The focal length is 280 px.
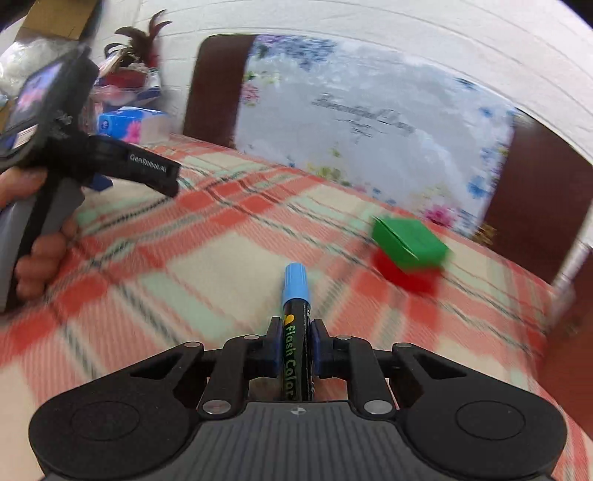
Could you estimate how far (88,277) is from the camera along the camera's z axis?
0.151 meters

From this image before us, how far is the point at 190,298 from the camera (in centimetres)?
16.6

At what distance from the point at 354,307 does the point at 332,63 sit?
40.0cm

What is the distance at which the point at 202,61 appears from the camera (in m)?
0.458

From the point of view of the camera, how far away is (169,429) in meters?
0.044

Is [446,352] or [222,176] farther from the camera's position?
[222,176]

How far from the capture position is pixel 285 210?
0.988ft

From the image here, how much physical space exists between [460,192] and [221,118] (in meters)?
0.474

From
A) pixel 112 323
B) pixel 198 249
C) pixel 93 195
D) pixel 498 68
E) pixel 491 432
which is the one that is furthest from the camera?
pixel 498 68

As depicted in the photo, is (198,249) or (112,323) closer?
(112,323)

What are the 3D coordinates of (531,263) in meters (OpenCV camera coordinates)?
(0.402, 0.007, 0.351)

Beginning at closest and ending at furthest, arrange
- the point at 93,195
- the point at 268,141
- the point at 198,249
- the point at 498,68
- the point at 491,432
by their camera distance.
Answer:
the point at 491,432 → the point at 198,249 → the point at 93,195 → the point at 498,68 → the point at 268,141

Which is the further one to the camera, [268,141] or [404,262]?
[268,141]

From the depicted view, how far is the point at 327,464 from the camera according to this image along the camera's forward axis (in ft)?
0.129

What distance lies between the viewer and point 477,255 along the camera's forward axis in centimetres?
32.8

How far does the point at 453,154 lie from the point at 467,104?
0.290ft

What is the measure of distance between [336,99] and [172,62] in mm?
460

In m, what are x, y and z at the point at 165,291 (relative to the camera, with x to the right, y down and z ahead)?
(-0.088, 0.021, 0.164)

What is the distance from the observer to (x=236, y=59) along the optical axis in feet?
1.394

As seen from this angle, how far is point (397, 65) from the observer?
330 mm

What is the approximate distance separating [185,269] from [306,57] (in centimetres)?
41.3

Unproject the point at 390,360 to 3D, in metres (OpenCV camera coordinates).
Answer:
(0.031, 0.034, 0.086)

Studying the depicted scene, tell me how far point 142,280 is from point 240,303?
2.80 inches
